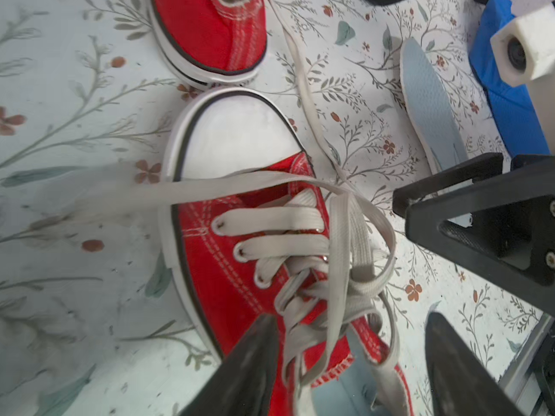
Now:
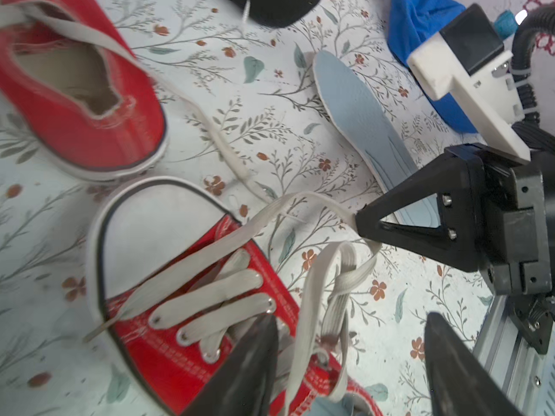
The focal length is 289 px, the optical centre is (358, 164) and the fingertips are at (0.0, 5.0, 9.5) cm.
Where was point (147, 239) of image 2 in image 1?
[231, 143]
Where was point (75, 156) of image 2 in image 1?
[186, 42]
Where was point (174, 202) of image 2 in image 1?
[263, 118]
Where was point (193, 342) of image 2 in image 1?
[249, 260]
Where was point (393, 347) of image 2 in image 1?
[416, 355]
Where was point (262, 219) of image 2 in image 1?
[324, 175]
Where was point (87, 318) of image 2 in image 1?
[151, 202]
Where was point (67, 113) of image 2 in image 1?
out of view
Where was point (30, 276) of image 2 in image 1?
[110, 145]
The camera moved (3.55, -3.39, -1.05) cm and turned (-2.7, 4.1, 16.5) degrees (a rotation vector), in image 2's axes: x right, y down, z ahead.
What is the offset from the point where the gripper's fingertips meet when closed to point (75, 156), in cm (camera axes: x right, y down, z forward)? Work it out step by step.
In image 1: (186, 42)
Lens distortion: small, but non-square pixels can throw off triangulation
Depth: about 16.2 cm
Right of the camera = (x - centre x) * depth / focal length = (75 - 358) * 16.2 / 289 = -15.9 cm
Down from the camera = (y - centre y) * depth / focal length = (156 - 164) * 16.2 / 289 = -0.4 cm
From the fingertips = (right, down, depth) - fingertips = (-15.9, -0.4, 16.2) - (0.0, 5.0, 9.5) = (-15.9, -5.4, 6.7) cm
Between the fingers? no
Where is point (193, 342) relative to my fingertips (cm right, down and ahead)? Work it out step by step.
In image 1: (249, 260)
Lens distortion: small
Without the rotation = (249, 260) rotated by (2.7, -4.1, -16.5) degrees = (258, 278)
Shift in x = 258 - 193 = 65 px
Pixels from centre = 258 - 358 = -100 px
Depth = (focal length * move right - pixels from centre * move ahead) / shift = (289 * 3.55 - (-100) * (-1.05)) / 65 = (1025.95 - 105) / 65 = 920.95 / 65 = 14.2 cm
Right of the camera: about -8.0 cm
Down from the camera: about 8.2 cm
From the fingertips = (right, down, depth) - fingertips = (-8.0, 8.2, 14.2) - (0.0, 5.0, 9.5) = (-8.0, 3.2, 4.7) cm
Between the fingers? no
